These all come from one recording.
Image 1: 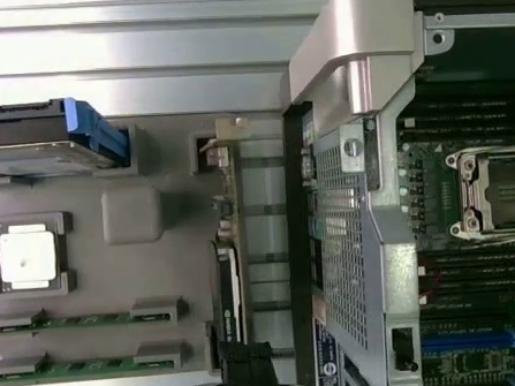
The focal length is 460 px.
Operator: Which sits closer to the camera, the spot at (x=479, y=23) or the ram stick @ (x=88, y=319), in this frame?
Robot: the spot at (x=479, y=23)
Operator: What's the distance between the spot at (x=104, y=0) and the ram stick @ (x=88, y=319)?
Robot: ~26.2 cm
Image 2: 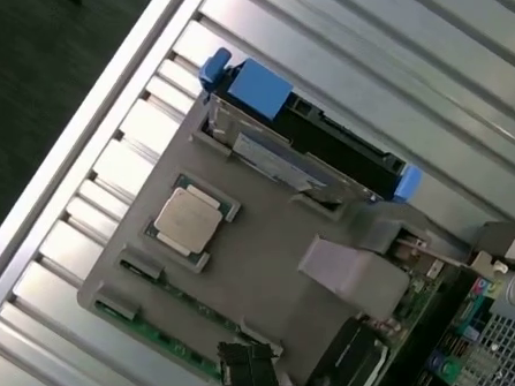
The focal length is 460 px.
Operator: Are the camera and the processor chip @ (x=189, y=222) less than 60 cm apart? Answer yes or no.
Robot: yes
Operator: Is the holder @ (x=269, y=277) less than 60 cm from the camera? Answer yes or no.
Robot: yes
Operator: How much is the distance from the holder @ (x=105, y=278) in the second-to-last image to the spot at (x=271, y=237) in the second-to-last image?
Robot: ~13.9 cm
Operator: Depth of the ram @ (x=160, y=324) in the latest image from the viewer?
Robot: ~35.8 cm
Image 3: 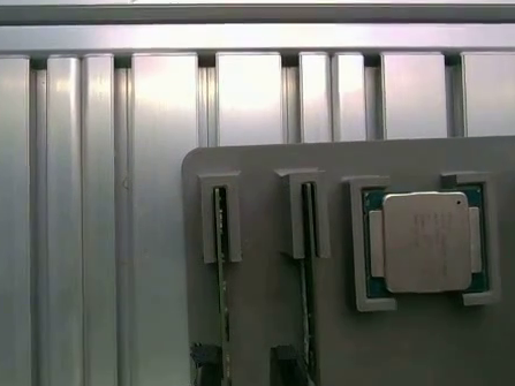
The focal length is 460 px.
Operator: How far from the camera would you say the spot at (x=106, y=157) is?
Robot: ~20.8 cm
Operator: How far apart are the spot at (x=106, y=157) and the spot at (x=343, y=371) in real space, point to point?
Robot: ~14.6 cm
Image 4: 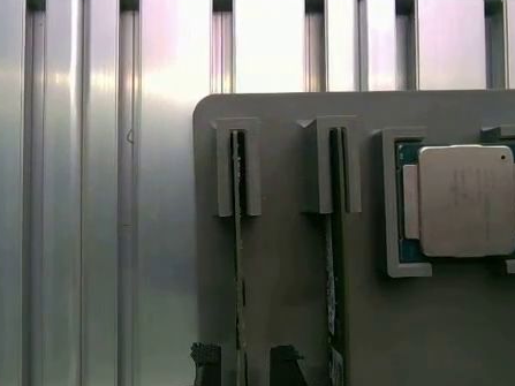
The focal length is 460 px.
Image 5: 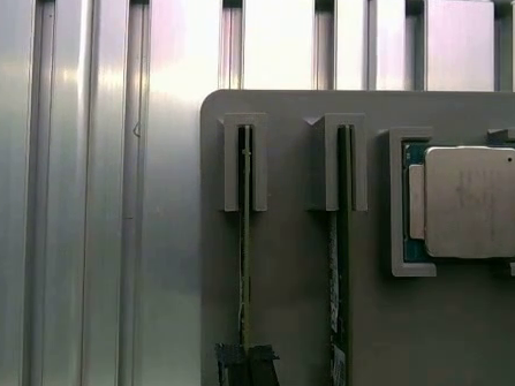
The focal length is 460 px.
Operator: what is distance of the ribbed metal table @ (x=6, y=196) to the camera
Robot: ~18.0 cm
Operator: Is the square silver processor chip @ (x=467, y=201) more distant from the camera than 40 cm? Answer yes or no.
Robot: no
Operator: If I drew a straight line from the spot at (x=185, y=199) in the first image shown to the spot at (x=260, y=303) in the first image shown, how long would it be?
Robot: ~10.7 cm
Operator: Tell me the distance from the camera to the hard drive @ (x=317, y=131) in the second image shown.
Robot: ~22.5 cm
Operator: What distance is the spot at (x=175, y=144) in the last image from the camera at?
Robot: ~18.7 cm
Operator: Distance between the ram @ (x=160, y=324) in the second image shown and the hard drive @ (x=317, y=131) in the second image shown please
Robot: ~21.7 cm
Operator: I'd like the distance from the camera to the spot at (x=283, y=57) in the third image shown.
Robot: ~22.0 cm
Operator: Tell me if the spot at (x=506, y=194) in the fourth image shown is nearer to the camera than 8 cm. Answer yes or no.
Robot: no
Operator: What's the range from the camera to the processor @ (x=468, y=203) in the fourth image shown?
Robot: ~17.9 cm
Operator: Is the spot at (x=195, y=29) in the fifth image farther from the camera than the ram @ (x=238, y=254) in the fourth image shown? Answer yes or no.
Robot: yes
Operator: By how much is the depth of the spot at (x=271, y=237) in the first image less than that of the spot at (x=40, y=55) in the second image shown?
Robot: 79.4 cm
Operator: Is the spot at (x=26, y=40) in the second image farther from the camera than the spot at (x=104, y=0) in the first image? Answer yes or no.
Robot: yes
